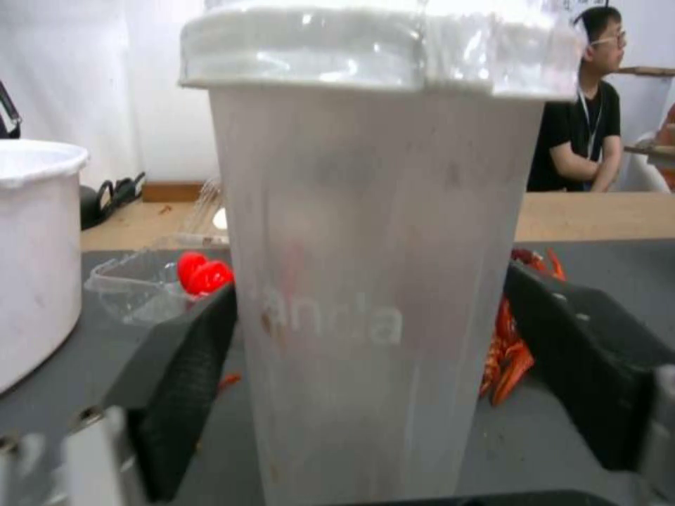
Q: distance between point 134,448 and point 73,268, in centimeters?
About 21.8 cm.
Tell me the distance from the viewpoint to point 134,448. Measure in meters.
About 0.073 m.
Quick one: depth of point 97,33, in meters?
About 0.505 m.
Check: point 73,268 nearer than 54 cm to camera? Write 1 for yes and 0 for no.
1
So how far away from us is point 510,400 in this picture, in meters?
About 0.203 m.
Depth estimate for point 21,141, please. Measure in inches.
About 11.0 in.
